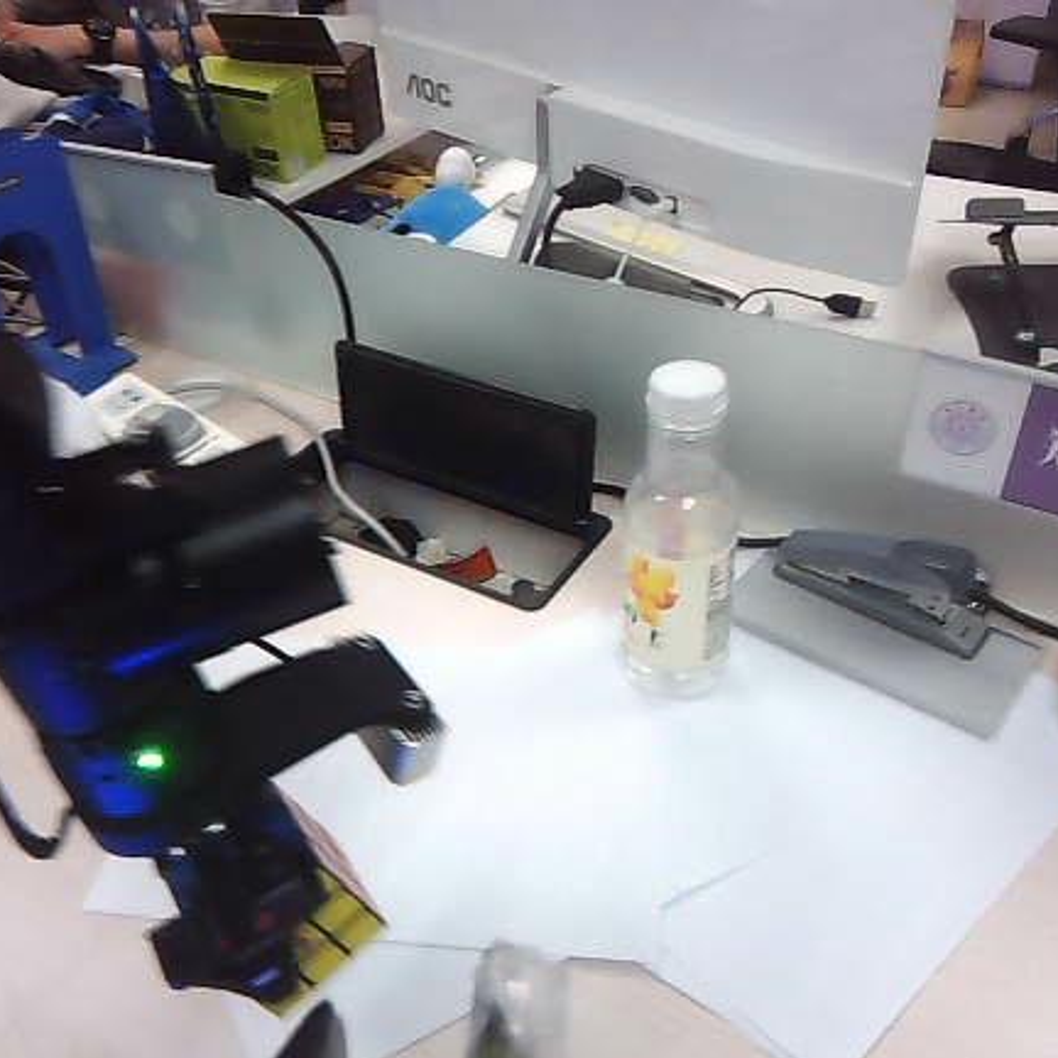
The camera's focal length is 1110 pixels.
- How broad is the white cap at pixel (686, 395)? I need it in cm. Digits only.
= 4.0
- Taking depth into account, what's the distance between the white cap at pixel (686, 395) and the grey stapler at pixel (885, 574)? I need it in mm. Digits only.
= 226
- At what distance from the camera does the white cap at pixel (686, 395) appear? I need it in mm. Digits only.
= 571
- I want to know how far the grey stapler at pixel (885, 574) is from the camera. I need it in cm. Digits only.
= 71.3
